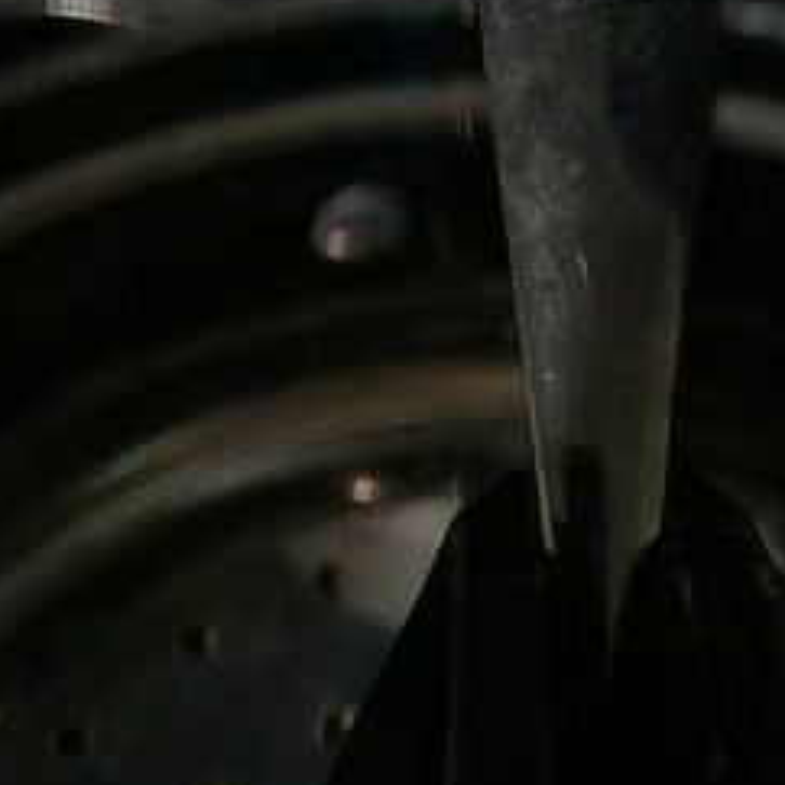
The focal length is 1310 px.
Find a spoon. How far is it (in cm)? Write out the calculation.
Location: (595, 79)
Edge pixels: (497, 163), (704, 151)
Size in the image = √((704 - 497)² + (163 - 151)²) = 207 px
Actual size ≈ 1.7 cm
Distance = focal length · actual size / size in the image = 1310 · 1.7 / 207 = 10.8 cm
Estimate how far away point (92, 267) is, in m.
0.142
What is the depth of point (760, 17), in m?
0.132
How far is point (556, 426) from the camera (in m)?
0.102
